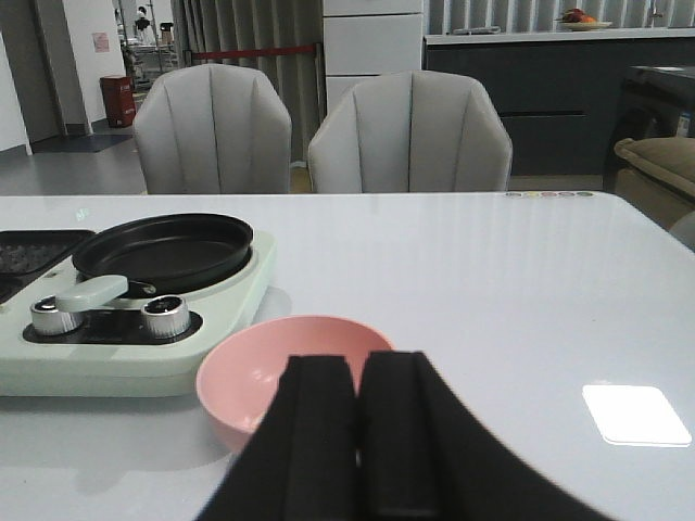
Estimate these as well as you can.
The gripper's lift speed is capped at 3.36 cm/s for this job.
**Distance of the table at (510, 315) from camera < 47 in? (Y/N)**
Y

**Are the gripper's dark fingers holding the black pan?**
No, the black pan is resting on the pale green appliance, away from the fingers.

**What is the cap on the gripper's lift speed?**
3.36 cm/s

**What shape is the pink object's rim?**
Round

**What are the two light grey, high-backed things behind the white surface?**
They are upholstered chairs.

